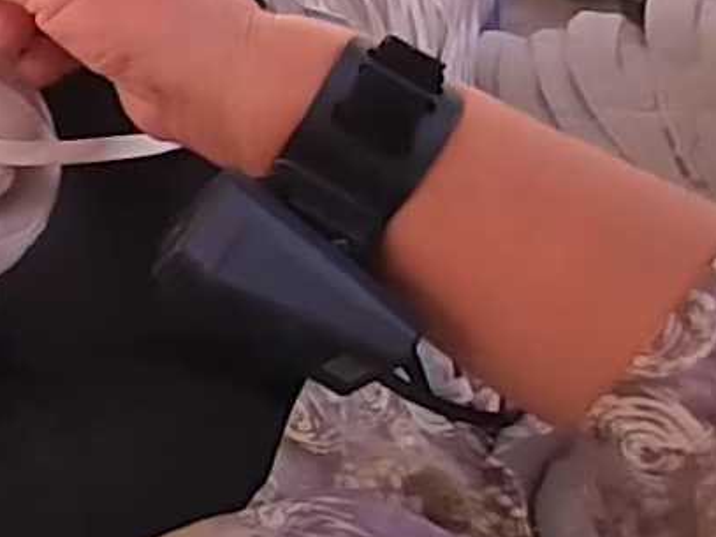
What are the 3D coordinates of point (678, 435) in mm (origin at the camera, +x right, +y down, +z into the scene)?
(76, 42, 282)

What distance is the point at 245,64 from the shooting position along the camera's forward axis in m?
0.277

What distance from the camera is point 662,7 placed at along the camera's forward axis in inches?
32.94

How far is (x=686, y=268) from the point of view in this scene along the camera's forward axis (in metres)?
0.274

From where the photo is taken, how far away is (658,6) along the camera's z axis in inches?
33.04

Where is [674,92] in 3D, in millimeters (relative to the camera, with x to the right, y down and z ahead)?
(226, -135, 838)

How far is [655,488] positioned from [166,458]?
0.135 meters

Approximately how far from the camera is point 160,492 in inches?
11.69

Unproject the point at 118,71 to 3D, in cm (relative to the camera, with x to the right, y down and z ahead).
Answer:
(-7.0, -5.7, 28.3)

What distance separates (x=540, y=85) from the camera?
872 millimetres

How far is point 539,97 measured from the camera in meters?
0.875

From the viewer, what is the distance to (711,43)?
807 mm

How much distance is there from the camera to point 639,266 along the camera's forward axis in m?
0.275
